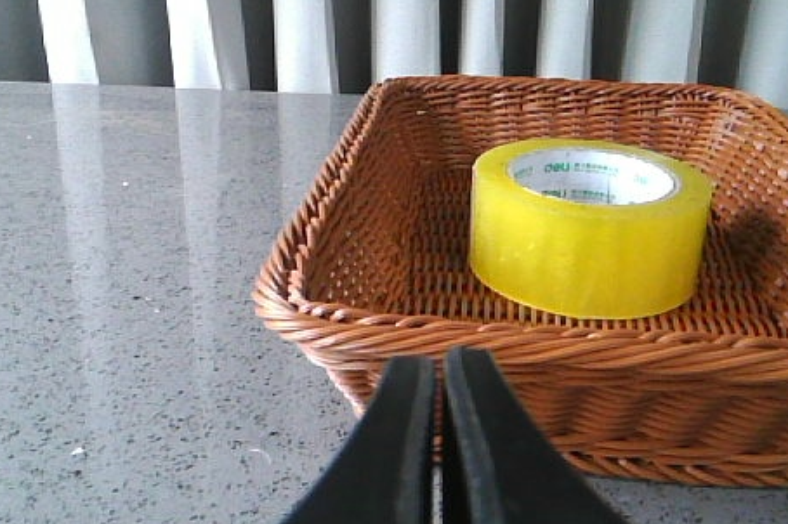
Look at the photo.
Assess: is the tape narrow enough for a finger spread of 0.05 m? nope
Does the tape need moving right or left to be centred horizontally in the frame? left
